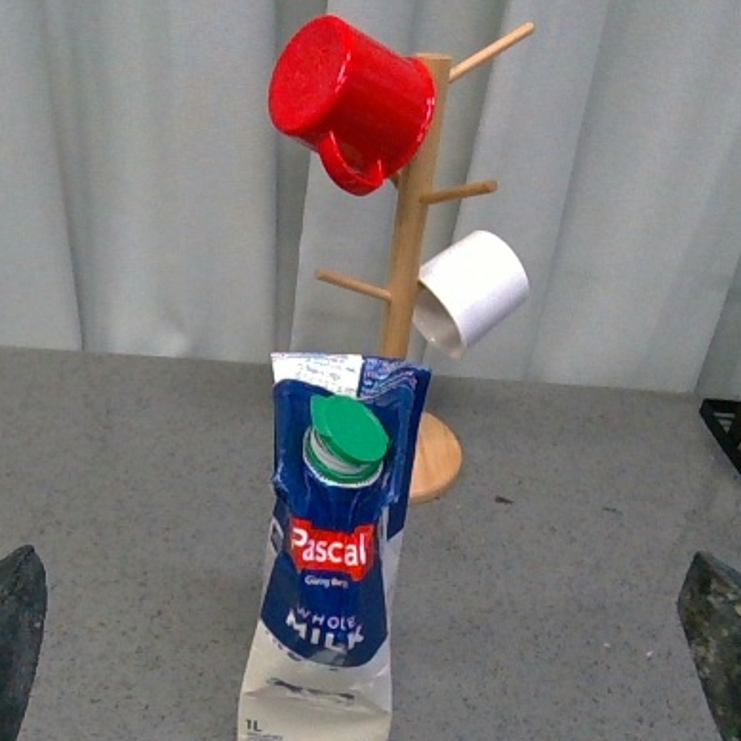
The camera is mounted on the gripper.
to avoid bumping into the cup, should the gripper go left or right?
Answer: left
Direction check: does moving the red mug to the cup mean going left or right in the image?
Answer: right
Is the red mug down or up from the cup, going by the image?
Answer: up
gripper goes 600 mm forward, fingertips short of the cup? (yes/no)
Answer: No
